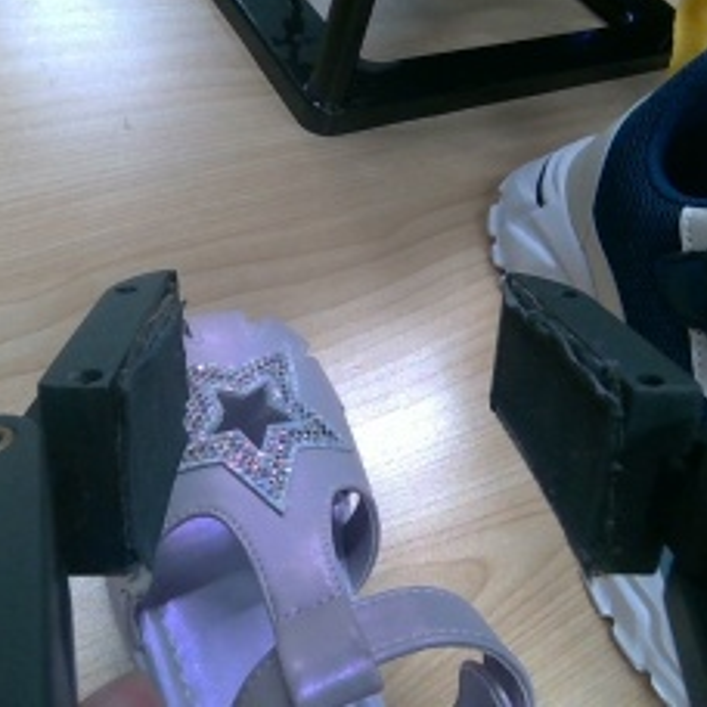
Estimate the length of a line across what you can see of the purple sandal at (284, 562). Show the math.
True size ≈ 6.7 cm
Edges: (137, 661), (371, 504)
Apparent size = √((371 − 137)² + (661 − 504)²) = 282 px
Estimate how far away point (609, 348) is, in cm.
8.4
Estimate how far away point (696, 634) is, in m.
0.068
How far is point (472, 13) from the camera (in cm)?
37.3
